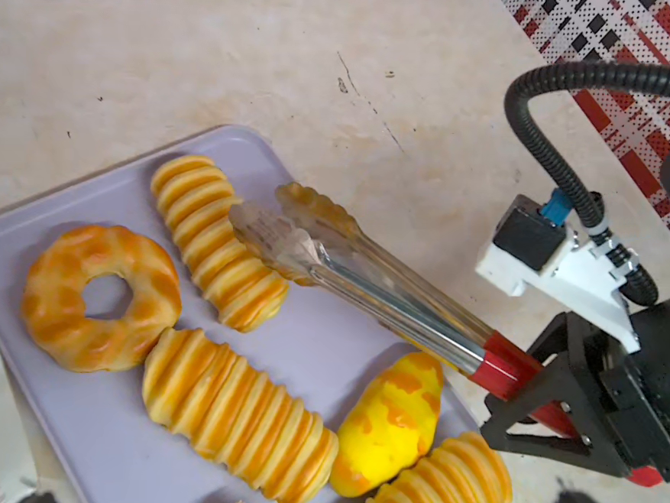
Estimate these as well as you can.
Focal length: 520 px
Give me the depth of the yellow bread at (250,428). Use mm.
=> 337 millimetres
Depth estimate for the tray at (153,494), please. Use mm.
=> 336 millimetres
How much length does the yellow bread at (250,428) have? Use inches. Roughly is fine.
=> 6 inches
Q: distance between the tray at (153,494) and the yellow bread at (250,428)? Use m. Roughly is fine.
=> 0.07 metres
